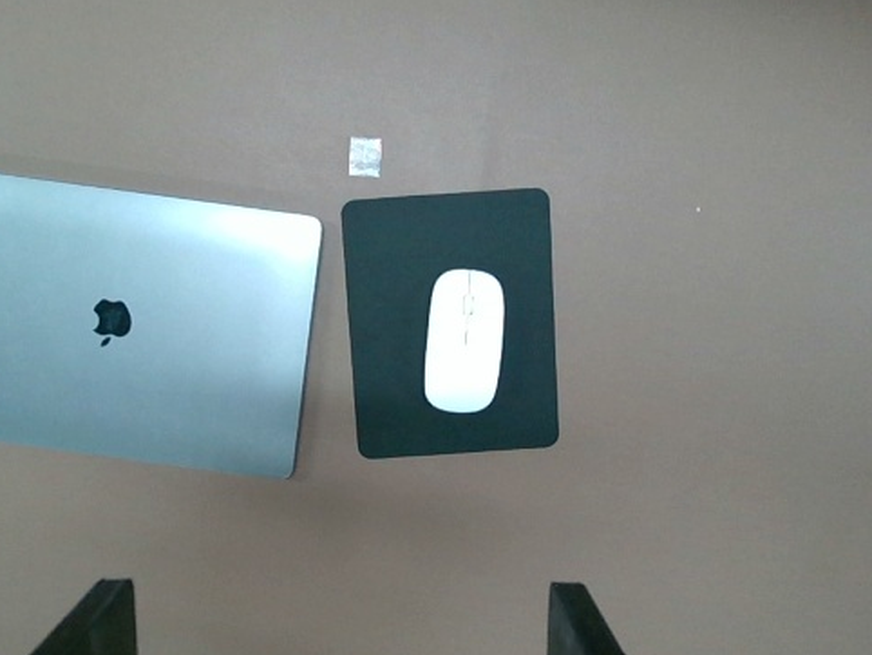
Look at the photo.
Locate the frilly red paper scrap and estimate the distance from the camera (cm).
frilly red paper scrap not found
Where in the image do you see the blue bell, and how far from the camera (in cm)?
not visible
